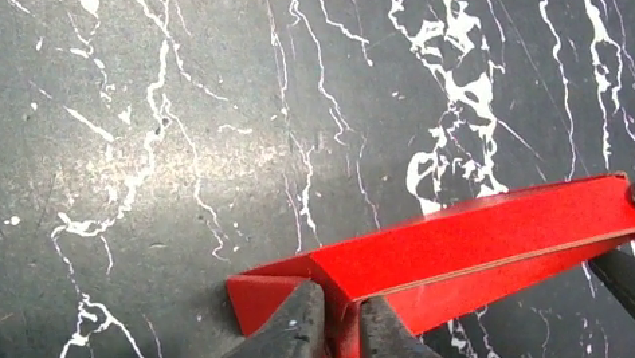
Measured from the camera, the point at x=344, y=191 is 245 mm away.
distance from the point at x=44, y=30 to the point at x=271, y=62 is roughly 82 mm
Between the point at x=271, y=62 and the point at x=44, y=30, the one lying at greater depth is the point at x=271, y=62.
The point at x=54, y=204 lies at roughly 201 mm from the camera.
The straight-line distance between the point at x=63, y=229 and the point at x=344, y=191 is 108 mm.
